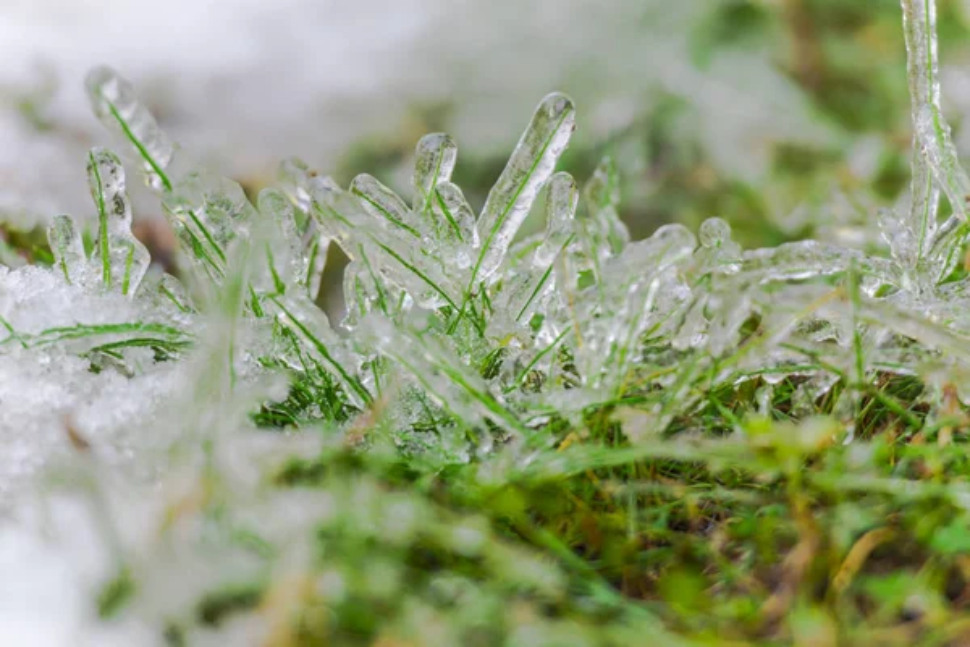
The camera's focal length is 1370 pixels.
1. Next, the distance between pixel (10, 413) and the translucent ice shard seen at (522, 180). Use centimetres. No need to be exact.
About 11 cm.
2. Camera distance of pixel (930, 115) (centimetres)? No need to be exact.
Roughly 28 cm.
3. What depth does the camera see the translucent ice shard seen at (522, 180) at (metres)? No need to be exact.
Somewhere near 0.27 m.
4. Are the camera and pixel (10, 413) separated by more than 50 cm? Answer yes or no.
No
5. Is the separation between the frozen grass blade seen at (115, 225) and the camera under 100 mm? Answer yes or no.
No
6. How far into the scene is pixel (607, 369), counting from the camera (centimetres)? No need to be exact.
25 cm or so.
